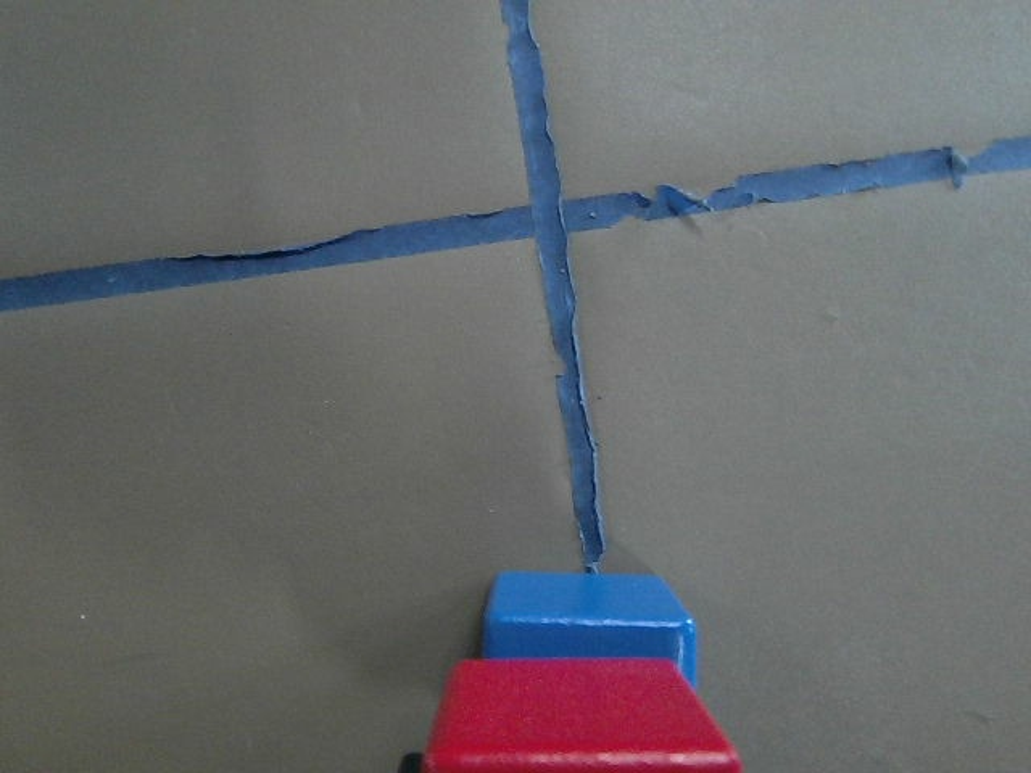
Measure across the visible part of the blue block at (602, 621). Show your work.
True size ≈ 5.1 cm
Edge pixels: (486, 606), (697, 634)
Size in the image = √((697 - 486)² + (634 - 606)²) = 213 px
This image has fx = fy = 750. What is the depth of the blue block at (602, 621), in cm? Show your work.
Depth = focal length × true size / size in the image = 750 × 5.1 / 213 = 18.0 cm
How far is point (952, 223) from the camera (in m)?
0.228
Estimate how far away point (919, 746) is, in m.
0.221
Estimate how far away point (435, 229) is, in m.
0.228
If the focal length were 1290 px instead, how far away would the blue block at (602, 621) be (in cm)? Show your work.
Depth = focal length × true size / size in the image = 1290 × 5.1 / 213 = 30.9 cm
